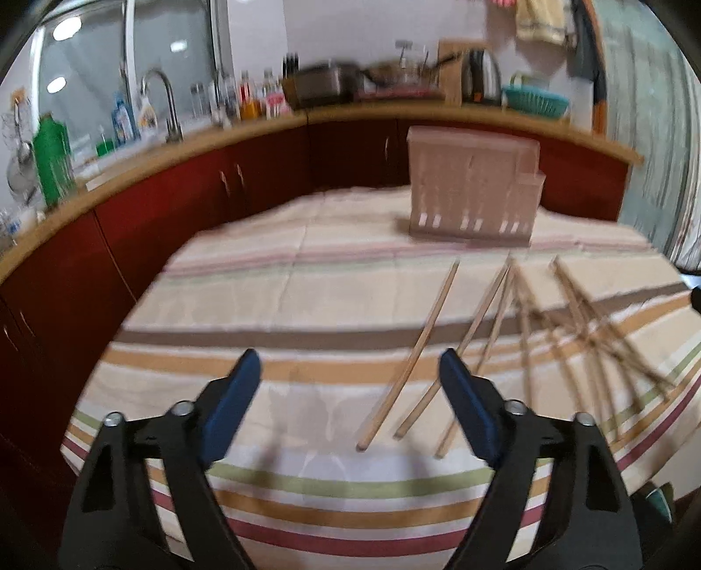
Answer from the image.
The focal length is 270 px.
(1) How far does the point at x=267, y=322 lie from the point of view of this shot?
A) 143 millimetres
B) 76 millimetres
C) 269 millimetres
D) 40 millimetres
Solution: C
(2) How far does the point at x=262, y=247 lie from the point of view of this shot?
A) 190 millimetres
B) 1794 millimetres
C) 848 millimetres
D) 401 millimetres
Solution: D
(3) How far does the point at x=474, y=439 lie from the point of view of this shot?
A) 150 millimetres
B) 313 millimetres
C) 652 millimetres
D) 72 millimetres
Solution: D
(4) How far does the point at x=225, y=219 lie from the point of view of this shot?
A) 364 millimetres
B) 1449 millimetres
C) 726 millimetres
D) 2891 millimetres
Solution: C
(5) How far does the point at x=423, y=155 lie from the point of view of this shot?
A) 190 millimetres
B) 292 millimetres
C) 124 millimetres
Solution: B
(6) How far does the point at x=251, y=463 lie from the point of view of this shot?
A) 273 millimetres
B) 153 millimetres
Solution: B
